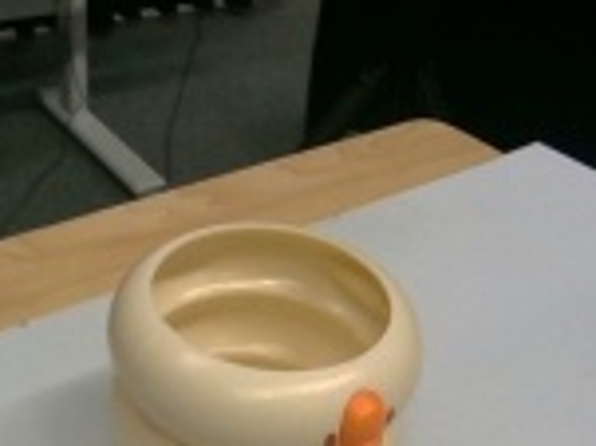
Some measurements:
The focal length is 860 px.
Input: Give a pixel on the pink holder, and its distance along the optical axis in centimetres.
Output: I don't see any pink holder in this image.
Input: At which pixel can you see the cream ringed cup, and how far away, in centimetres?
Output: [266, 404], 24 centimeters
